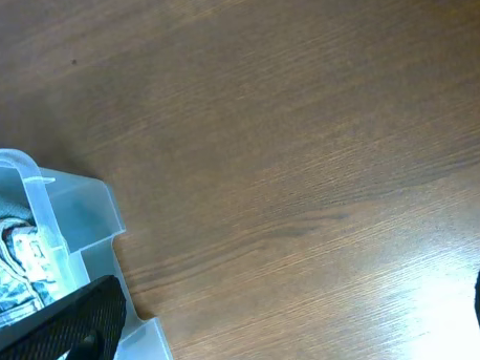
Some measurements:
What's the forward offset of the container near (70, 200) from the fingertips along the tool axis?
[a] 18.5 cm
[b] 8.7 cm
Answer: a
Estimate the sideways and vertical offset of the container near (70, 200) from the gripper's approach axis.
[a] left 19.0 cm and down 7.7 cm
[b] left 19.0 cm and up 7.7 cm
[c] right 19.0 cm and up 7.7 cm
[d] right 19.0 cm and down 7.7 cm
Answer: a
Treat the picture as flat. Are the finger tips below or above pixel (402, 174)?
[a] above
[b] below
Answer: b
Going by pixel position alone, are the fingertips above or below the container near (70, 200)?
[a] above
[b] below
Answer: b
